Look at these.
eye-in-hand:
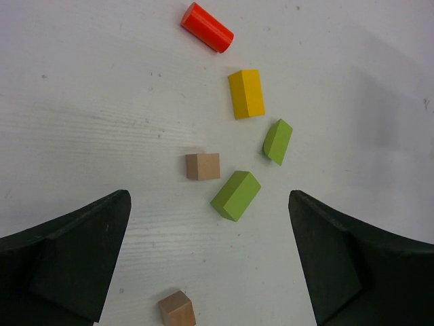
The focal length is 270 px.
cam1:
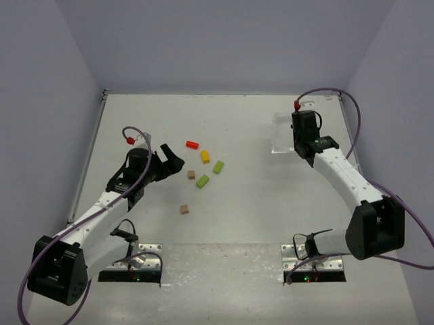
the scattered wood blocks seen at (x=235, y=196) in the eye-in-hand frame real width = 0.033 m.
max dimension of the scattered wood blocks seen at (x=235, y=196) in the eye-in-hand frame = 0.055 m.
